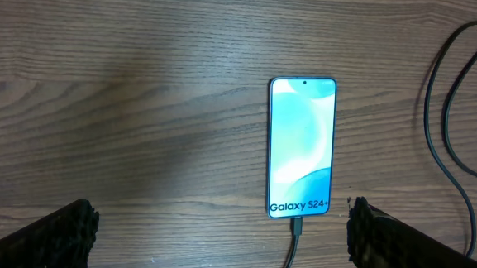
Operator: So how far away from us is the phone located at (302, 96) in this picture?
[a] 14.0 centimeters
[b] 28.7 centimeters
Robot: [b] 28.7 centimeters
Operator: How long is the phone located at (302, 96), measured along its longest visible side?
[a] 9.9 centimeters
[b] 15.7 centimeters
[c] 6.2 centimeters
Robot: [b] 15.7 centimeters
